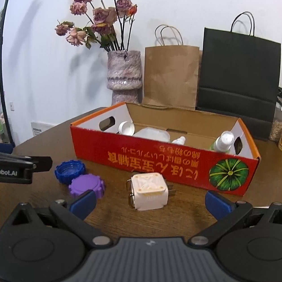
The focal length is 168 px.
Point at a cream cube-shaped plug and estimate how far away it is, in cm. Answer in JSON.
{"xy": [148, 191], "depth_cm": 20.2}
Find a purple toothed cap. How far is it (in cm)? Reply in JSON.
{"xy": [87, 184], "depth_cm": 22.8}
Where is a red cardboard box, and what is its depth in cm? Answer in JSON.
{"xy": [164, 160], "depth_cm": 25.3}
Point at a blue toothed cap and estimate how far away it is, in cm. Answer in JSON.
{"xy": [70, 168], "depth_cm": 26.6}
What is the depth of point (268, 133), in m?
0.441
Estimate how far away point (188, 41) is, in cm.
51.1
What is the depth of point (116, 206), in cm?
21.8
